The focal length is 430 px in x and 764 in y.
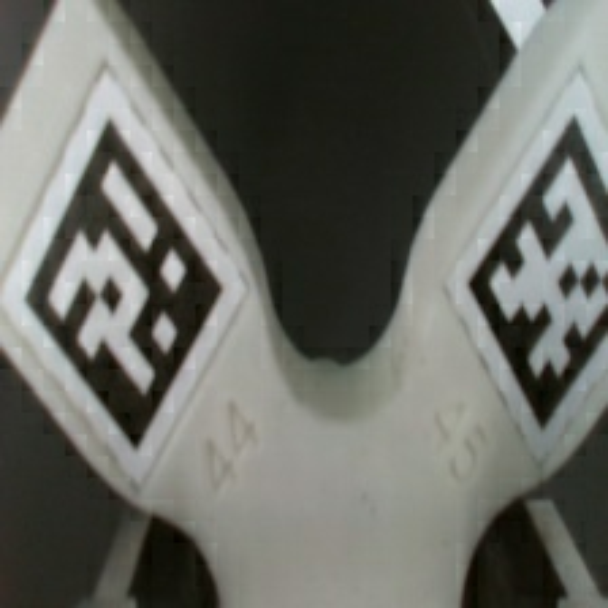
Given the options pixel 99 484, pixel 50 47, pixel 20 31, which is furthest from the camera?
pixel 99 484

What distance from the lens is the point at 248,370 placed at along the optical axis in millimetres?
66

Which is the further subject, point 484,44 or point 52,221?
point 484,44

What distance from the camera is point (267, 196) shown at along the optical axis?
14.5 centimetres

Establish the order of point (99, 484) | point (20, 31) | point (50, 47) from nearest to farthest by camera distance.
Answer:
1. point (50, 47)
2. point (20, 31)
3. point (99, 484)

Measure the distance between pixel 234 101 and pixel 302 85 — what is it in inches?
0.87

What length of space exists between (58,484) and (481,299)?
0.154 m

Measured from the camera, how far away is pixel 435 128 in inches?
5.69

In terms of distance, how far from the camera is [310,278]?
0.151 metres

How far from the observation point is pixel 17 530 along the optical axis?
0.159 meters

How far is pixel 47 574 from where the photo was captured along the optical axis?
0.163m

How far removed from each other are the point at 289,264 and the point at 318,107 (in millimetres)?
32

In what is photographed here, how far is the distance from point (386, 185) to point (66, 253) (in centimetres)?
10.6

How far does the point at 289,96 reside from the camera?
0.457 feet

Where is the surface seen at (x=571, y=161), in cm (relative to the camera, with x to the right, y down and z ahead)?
(3.8, -1.1, 6.1)

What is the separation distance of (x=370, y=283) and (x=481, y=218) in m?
0.090

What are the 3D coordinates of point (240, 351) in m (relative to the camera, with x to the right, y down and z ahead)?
(-0.010, 0.004, 0.065)

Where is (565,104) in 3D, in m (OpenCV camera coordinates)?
(0.036, -0.015, 0.060)

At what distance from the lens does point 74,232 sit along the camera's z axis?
0.199 ft

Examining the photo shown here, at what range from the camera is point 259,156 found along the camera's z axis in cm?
14.2

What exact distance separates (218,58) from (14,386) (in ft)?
0.313

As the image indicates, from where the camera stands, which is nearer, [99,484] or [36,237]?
[36,237]

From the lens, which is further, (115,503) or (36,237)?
(115,503)
